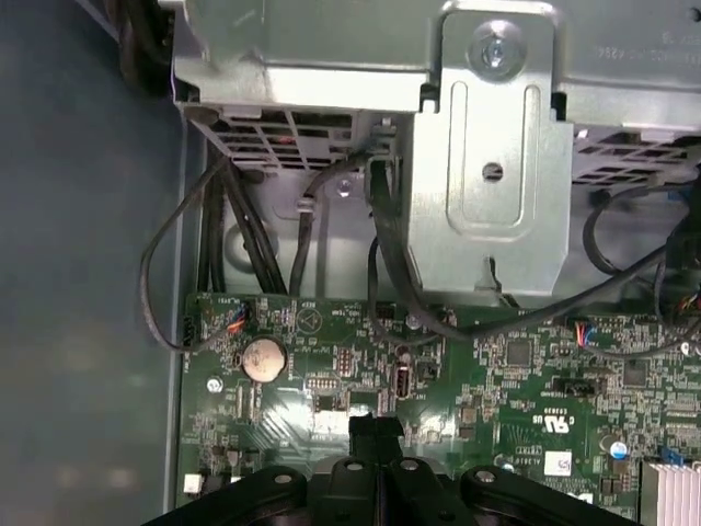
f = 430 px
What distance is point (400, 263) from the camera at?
139 millimeters or so.
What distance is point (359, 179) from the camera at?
223 millimeters or so.
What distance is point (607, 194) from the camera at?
229 millimeters or so.
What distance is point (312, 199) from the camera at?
223 millimeters or so.
